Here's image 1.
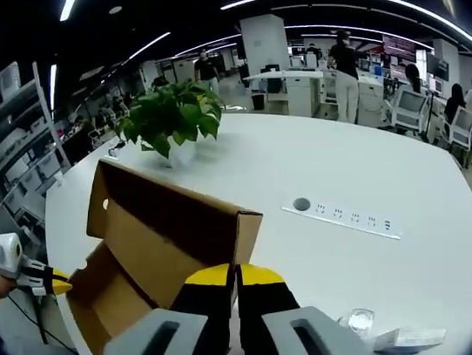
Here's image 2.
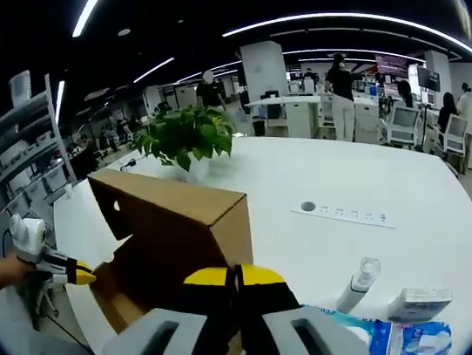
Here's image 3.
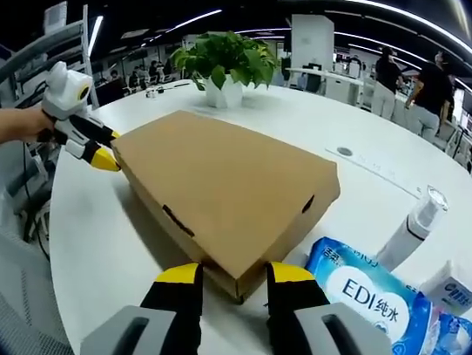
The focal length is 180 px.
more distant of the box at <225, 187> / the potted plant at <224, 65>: the potted plant
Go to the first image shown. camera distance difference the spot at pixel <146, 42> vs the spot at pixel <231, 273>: 3.99 meters
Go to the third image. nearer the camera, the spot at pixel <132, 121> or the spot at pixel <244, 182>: the spot at pixel <244, 182>
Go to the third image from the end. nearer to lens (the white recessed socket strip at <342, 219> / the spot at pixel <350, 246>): the spot at pixel <350, 246>
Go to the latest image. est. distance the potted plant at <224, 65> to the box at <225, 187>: 0.51 meters
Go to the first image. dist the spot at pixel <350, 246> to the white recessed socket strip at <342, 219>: 0.07 meters
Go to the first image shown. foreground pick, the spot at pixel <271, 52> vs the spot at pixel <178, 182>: the spot at pixel <178, 182>
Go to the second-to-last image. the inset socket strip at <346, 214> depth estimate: 0.40 meters
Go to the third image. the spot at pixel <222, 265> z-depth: 0.10 meters
